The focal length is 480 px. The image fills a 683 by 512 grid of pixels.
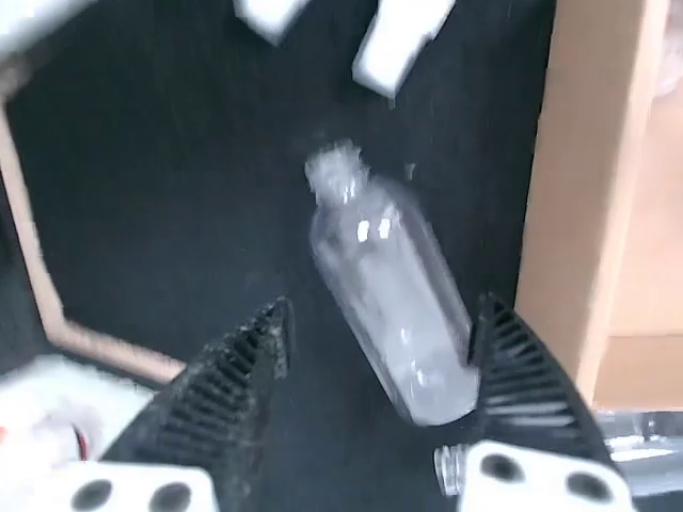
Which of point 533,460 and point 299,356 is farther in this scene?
point 299,356

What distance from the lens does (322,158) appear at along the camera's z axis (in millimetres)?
187

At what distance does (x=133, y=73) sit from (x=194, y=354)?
0.116m

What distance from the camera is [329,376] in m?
0.222

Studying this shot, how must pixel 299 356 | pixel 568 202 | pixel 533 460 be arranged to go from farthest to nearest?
pixel 299 356, pixel 568 202, pixel 533 460

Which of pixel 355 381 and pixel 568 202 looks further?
pixel 355 381

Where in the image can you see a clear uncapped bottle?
(372, 257)

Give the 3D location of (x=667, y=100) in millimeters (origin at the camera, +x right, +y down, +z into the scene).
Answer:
(134, -61, 196)

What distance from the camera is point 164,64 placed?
0.568 ft

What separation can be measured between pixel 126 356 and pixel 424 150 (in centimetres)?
15.2

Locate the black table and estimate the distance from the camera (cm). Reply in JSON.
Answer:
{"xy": [160, 193], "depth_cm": 18.8}

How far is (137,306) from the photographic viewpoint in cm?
20.2

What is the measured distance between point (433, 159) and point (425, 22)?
0.050 metres

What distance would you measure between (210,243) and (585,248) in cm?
13.6

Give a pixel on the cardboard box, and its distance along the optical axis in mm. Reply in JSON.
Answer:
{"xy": [576, 161], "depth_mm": 162}

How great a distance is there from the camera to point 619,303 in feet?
0.737

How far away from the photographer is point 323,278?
0.673 ft

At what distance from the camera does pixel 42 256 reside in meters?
0.192

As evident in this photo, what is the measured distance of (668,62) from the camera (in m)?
0.187

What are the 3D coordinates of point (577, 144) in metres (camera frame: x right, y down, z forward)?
(0.081, -0.036, 0.161)
